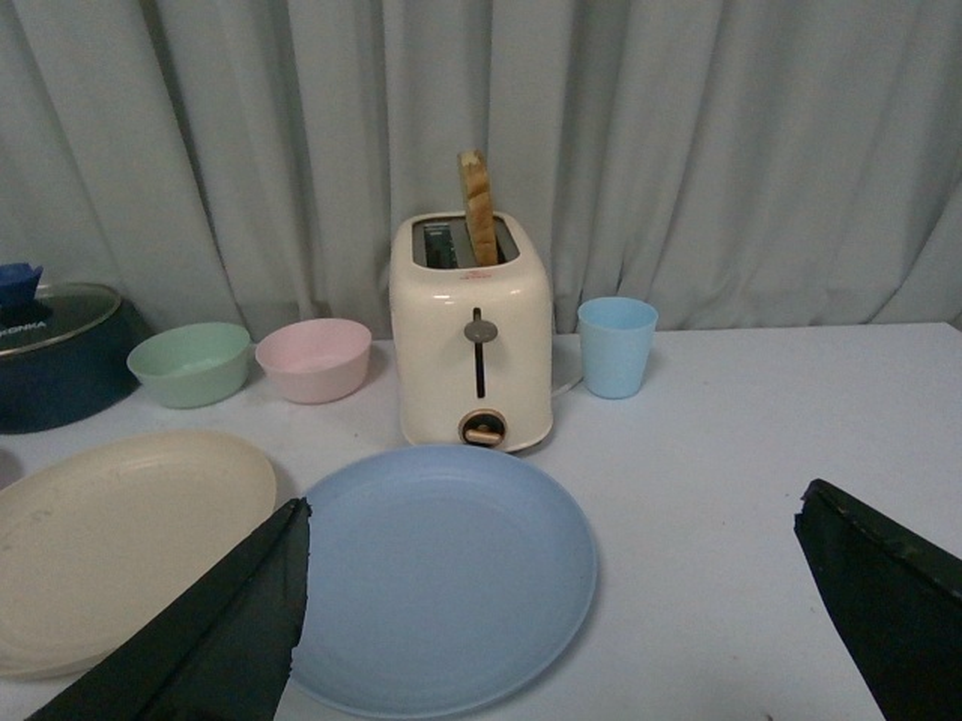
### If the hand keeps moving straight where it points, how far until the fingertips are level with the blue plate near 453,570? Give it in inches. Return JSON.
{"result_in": 8.3}

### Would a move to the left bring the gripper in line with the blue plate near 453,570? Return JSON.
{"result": true}

